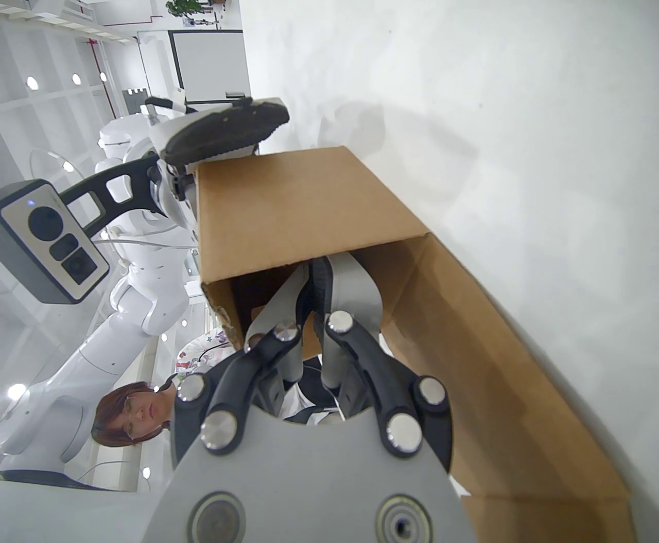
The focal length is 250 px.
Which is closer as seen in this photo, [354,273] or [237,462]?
[237,462]

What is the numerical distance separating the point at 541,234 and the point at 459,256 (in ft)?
0.089

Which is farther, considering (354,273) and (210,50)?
(210,50)

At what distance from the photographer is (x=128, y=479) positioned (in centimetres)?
285.6

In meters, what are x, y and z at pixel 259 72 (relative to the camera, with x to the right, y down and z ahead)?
(-0.081, -0.242, 0.312)

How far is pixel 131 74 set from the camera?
4.781 m

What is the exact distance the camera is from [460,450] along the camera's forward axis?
0.315ft

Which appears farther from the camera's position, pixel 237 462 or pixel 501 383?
pixel 501 383

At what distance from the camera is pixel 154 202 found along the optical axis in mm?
196

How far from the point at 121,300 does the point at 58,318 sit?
5.224 m

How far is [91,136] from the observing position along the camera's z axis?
184.74 inches

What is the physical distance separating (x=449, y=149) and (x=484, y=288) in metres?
0.044

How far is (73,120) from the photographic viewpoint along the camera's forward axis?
424.2cm

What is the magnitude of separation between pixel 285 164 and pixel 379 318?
8.5cm

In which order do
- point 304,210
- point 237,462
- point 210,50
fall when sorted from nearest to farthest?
point 237,462, point 304,210, point 210,50

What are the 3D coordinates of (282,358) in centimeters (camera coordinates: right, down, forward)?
(-1.3, 3.3, 7.9)

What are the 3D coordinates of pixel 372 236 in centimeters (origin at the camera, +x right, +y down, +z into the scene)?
(1.8, -0.7, 8.8)

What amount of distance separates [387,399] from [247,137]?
0.112 meters

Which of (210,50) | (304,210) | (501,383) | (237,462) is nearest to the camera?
(237,462)

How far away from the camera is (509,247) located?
0.062 m

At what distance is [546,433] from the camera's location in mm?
59

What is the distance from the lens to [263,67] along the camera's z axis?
0.285 metres

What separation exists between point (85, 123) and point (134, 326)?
21.766 feet
